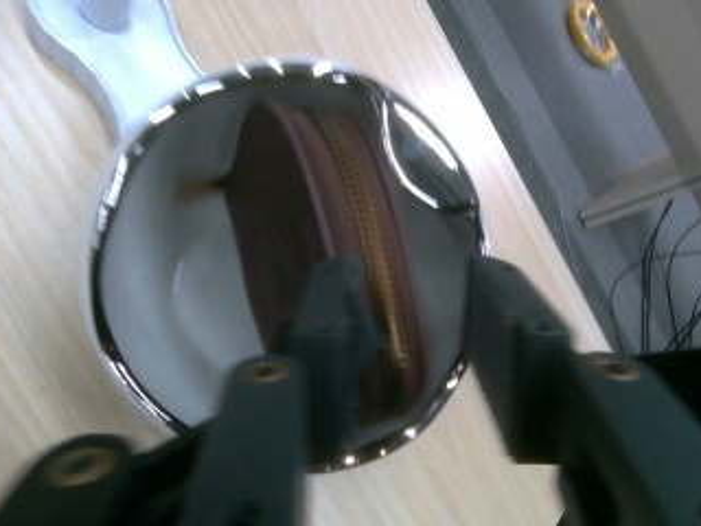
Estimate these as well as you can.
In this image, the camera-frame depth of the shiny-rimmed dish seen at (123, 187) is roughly 0.127 meters.
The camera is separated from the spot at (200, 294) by 0.205 meters.
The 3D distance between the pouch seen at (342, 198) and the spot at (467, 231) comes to 0.045 meters.
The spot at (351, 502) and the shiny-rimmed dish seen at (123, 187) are 0.181 meters apart.
